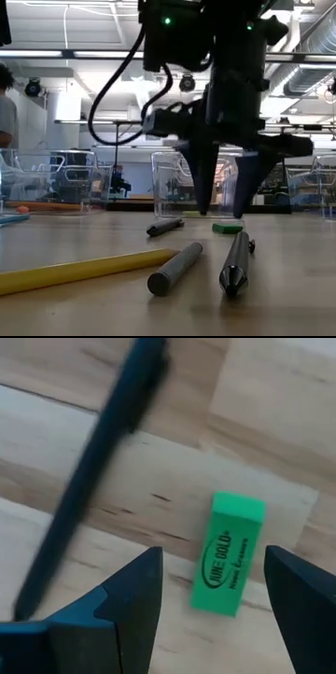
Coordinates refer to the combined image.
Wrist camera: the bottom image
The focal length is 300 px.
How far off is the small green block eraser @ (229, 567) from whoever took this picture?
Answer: The small green block eraser @ (229, 567) sits about 4.6 inches away.
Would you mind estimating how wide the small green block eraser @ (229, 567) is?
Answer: I'd put it at 0.7 inches.
